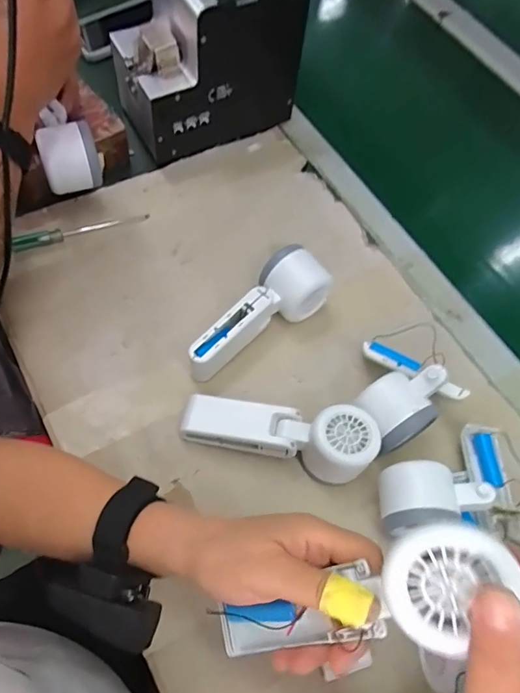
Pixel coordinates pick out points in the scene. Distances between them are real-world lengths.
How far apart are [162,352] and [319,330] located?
0.538 feet

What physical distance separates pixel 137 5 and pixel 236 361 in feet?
1.755

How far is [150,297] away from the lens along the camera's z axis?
0.500 m

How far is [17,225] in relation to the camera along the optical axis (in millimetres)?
529

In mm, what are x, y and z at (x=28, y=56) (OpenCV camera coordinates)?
(-182, -218, 401)

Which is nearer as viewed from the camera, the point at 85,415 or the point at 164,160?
the point at 85,415

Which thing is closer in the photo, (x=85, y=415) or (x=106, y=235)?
(x=85, y=415)

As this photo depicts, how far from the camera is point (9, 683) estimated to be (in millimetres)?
221

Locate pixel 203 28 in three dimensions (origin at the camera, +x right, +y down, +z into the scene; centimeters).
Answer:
(-5.8, -28.6, 50.6)

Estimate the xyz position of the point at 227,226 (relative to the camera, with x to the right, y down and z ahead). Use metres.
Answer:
(-0.039, -0.125, 0.554)

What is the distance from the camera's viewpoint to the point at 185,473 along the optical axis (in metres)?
0.407

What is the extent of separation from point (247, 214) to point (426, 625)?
1.515ft

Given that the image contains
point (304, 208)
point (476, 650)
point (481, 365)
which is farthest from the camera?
point (304, 208)

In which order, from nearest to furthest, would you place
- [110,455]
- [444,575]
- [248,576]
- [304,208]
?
1. [444,575]
2. [248,576]
3. [110,455]
4. [304,208]

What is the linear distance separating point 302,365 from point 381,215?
0.703 feet

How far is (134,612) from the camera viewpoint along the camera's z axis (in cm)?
25.2

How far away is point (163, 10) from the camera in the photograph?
562mm

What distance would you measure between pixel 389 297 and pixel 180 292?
21.7 cm

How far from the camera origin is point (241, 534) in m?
0.249

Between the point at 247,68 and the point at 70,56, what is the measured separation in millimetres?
196

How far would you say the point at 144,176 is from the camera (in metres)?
0.587

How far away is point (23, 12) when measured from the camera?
380mm

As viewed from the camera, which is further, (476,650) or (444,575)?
(444,575)
